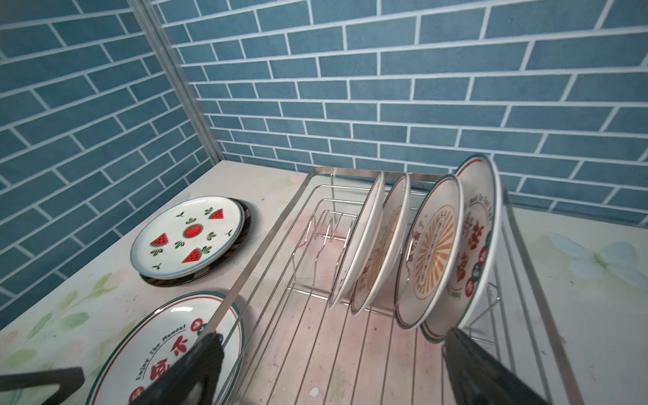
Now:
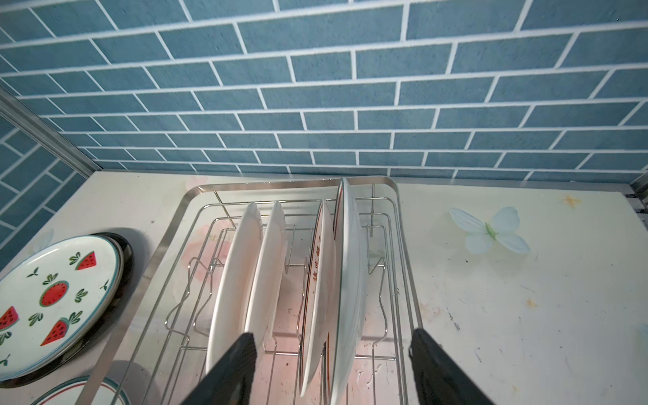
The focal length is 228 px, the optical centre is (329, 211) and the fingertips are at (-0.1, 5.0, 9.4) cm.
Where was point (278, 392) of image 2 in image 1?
[369, 351]
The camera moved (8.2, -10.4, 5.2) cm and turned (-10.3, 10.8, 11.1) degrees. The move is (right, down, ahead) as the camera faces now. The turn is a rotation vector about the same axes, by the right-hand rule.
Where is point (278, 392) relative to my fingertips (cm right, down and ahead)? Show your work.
Match in image 1: (369, 351)
Lens distortion: small
Without the rotation = (369, 351) rotated by (10.3, -10.8, -11.1) degrees = (344, 292)
Shift in y = 292 - 392 = -100 px
Pixels from centre = 292 - 211 = 81 px
Depth = (focal length * move down - pixels from centre * move ahead) / shift = (228 * (-10.4) - 81 * 5.2) / (-100) = (-2371.2 - 421.2) / (-100) = -2792.4 / (-100) = 27.9 cm
Right of the camera: about -6.3 cm
Down from the camera: about 20.7 cm
From the fingertips = (right, down, depth) - fingertips = (-6.3, 20.7, 27.9) - (-0.1, 5.0, 9.4) = (-6.2, 15.7, 18.5) cm
Between the fingers? no
